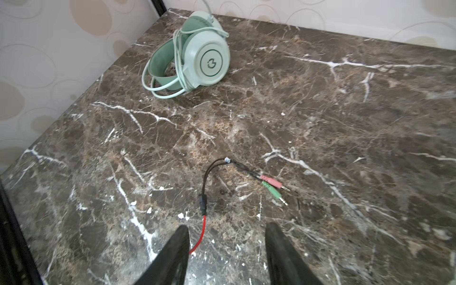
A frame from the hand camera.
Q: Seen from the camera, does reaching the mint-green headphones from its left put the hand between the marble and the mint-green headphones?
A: no
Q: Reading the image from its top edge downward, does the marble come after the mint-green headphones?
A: yes
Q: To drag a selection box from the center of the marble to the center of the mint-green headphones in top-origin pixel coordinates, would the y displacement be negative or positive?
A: negative
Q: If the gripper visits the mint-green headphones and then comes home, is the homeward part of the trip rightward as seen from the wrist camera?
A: yes
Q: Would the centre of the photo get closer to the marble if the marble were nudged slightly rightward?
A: no
